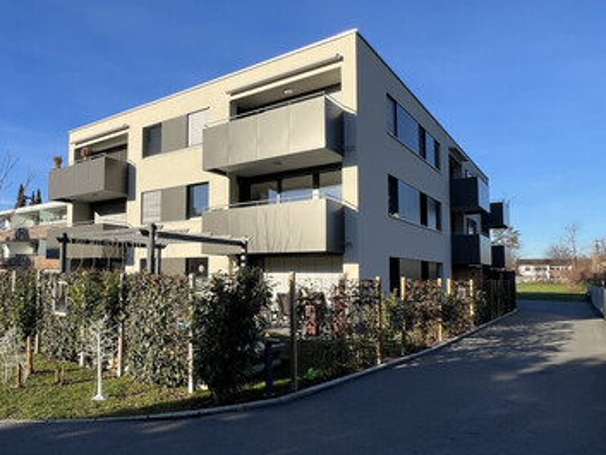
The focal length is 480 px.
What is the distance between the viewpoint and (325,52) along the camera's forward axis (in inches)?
709

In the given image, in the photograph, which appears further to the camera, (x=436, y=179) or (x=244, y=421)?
(x=436, y=179)

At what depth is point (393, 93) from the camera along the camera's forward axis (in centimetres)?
2108

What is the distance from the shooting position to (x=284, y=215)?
54.5 feet

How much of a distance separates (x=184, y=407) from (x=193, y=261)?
13.8m

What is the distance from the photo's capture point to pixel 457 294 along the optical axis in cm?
1797

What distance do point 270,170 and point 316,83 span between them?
3696 millimetres

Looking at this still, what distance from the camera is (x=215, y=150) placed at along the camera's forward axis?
59.8ft

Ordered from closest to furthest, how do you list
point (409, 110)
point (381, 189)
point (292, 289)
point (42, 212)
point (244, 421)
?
point (244, 421) < point (292, 289) < point (381, 189) < point (409, 110) < point (42, 212)

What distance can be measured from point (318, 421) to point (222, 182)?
14346 millimetres

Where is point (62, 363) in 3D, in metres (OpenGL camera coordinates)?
(-5.07, -2.86, -9.18)

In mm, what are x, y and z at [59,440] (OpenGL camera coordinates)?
(-2883, -2530, -5110)

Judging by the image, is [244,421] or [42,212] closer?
[244,421]

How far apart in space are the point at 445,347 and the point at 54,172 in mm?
20924

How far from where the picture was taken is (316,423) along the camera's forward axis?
657cm

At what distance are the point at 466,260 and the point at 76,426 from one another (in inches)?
1030

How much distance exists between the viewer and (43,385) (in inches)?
300

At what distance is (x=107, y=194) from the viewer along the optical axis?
916 inches

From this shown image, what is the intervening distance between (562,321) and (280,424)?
21560 millimetres

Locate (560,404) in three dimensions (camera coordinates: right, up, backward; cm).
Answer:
(387, -277, -829)

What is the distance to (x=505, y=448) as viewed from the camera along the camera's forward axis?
19.6ft

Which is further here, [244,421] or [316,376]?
[316,376]

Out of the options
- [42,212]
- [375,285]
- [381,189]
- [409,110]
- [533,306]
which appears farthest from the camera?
[42,212]
